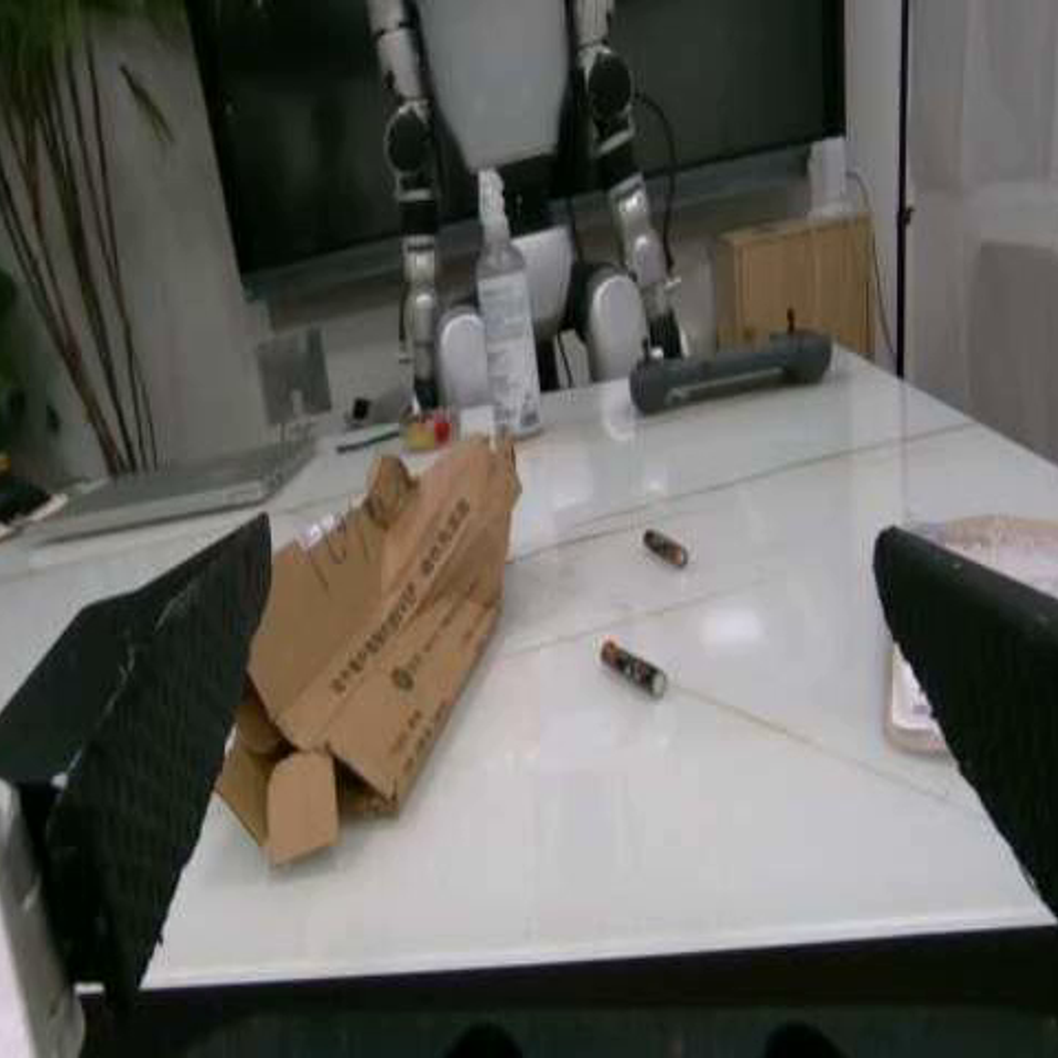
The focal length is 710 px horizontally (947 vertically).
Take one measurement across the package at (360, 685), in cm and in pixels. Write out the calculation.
True size: about 18.5 cm
Edges: (320, 847), (412, 479)
Size in the image = sqrt((412 - 320)^2 + (847 - 479)^2) = 379 px
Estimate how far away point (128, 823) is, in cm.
7.7
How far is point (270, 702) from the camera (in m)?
0.313
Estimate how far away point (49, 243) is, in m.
2.354
